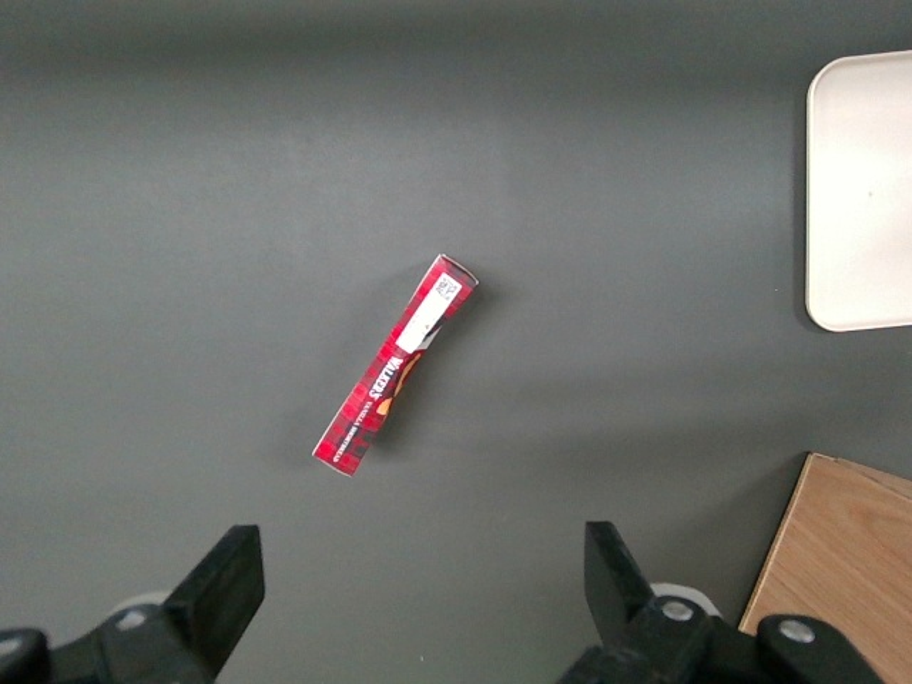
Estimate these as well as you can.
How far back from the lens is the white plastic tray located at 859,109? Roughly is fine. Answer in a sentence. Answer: The white plastic tray located at 859,109 sits 54cm from the camera.
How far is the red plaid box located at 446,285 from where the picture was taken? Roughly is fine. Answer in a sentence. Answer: Relative to the camera, the red plaid box located at 446,285 sits at a depth of 48cm.
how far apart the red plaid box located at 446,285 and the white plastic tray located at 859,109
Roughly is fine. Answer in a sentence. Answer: The straight-line distance between the red plaid box located at 446,285 and the white plastic tray located at 859,109 is 45cm.
